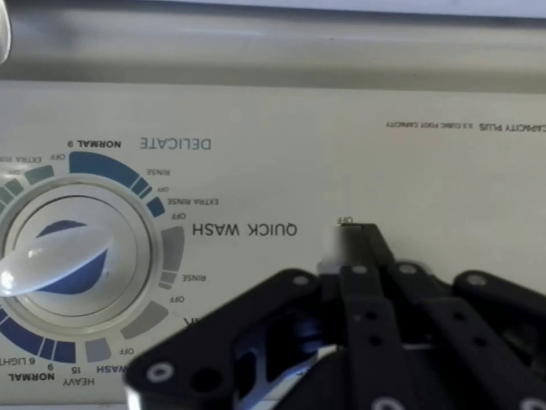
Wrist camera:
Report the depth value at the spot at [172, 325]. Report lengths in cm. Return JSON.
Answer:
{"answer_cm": 18.6}
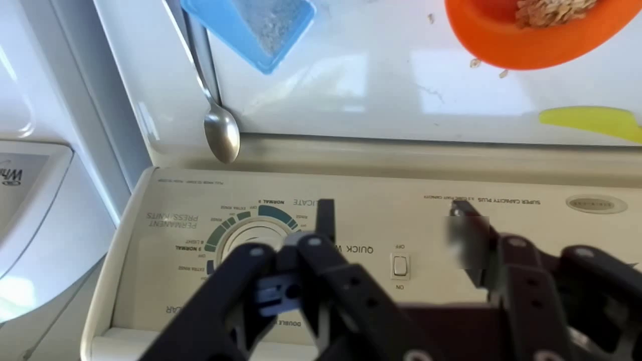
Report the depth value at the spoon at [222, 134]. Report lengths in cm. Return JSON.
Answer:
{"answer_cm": 34.3}
